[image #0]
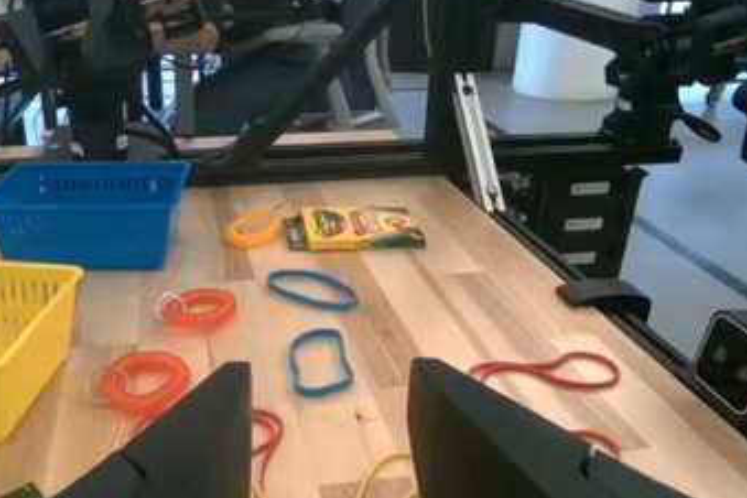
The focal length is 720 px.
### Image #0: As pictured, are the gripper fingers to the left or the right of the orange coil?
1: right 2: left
1

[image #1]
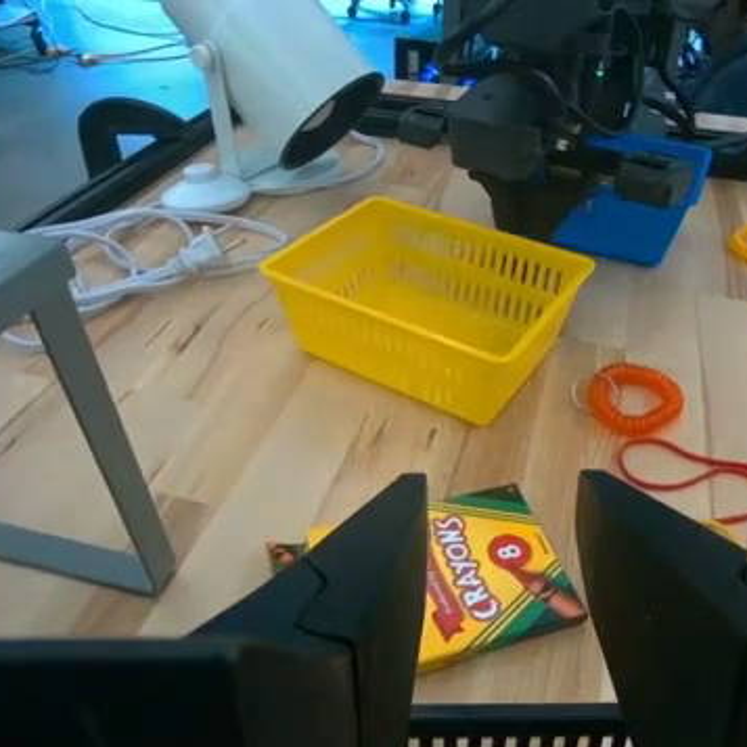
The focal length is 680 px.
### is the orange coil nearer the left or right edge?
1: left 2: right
2

